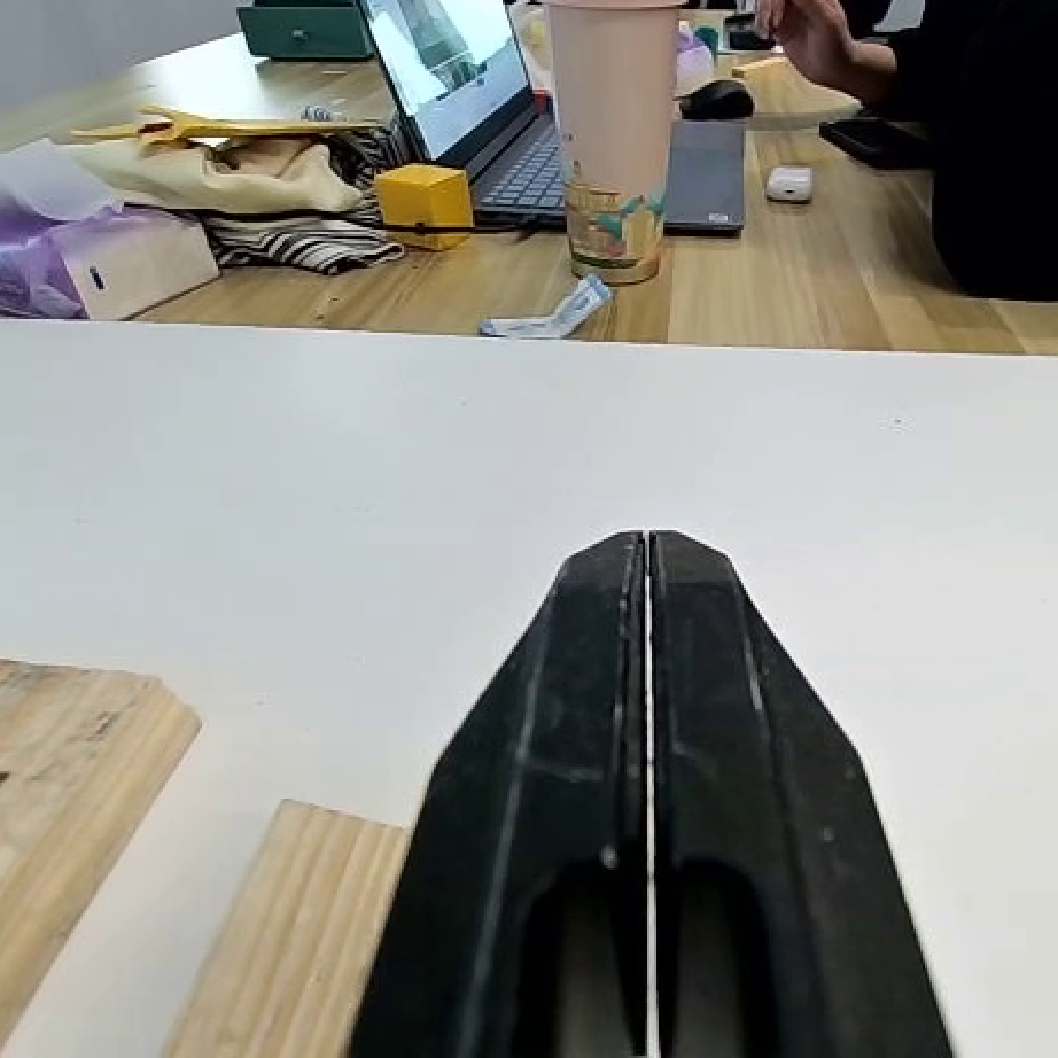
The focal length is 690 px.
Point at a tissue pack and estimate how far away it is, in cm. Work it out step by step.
Pixel: (49, 262)
Endpoints: (75, 221), (75, 317)
Size in pixels = 317 − 221 = 96 px
True size ≈ 5.6 cm
Depth = focal length × true size ÷ size in pixels = 690 × 5.6 ÷ 96 = 40.2 cm
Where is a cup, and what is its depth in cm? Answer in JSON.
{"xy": [616, 95], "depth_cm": 41.3}
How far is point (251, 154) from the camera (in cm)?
50.6
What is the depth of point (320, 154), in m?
0.523
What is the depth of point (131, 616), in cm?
25.1
